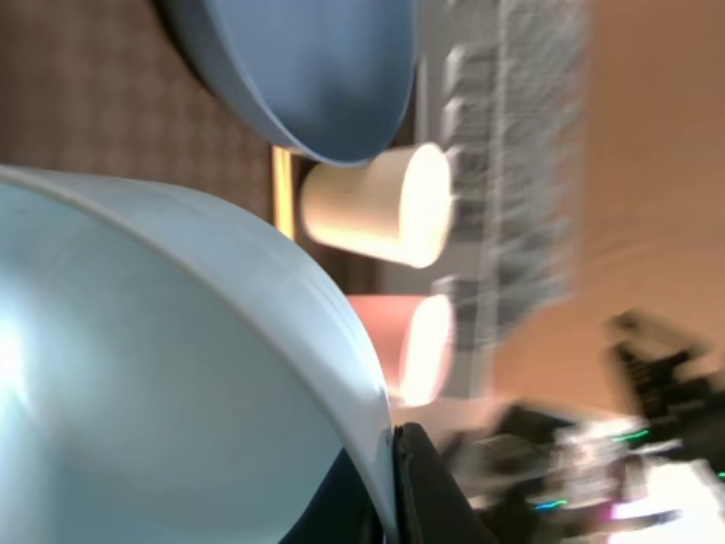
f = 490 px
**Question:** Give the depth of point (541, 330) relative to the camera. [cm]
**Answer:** 104.4 cm

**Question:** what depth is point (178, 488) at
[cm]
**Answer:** 12.9 cm

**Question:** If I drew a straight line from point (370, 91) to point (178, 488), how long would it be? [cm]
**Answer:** 28.4 cm

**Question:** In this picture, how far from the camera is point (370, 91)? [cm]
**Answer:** 34.0 cm

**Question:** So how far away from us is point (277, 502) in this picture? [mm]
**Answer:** 125 mm

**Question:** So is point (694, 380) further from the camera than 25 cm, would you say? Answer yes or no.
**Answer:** yes

